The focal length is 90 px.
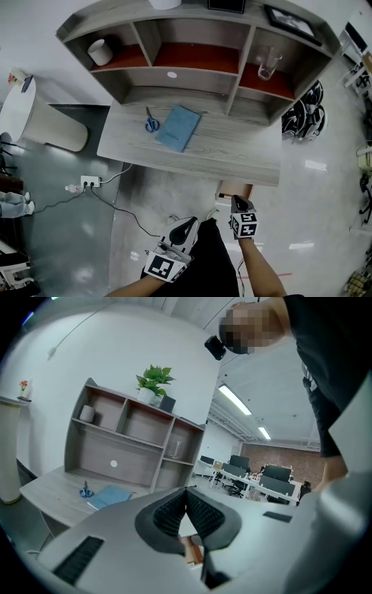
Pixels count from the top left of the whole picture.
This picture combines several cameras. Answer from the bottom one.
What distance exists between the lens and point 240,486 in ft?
7.760

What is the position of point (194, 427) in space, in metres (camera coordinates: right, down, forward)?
(0.075, -0.132, 0.630)

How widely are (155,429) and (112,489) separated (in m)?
0.488

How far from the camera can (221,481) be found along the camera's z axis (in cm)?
321.2

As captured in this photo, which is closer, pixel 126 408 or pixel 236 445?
pixel 126 408

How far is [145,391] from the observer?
18.22 inches

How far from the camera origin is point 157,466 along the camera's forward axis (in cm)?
54.1

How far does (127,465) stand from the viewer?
22.30 inches

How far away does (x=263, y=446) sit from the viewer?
12.464ft

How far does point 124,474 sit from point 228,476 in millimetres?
2566

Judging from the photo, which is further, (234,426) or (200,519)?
(234,426)

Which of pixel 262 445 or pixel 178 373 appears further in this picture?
pixel 262 445

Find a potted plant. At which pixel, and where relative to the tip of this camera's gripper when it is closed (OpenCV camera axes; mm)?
(154, 381), offset (-194, -442, 342)

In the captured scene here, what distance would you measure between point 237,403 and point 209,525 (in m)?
2.329

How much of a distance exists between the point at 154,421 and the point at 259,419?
3.598 m

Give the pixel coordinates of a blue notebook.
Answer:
(108, 496)

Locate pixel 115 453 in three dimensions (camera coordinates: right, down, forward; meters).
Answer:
(-0.489, 0.058, 0.523)

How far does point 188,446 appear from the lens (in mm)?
759

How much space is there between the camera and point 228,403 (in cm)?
240.2
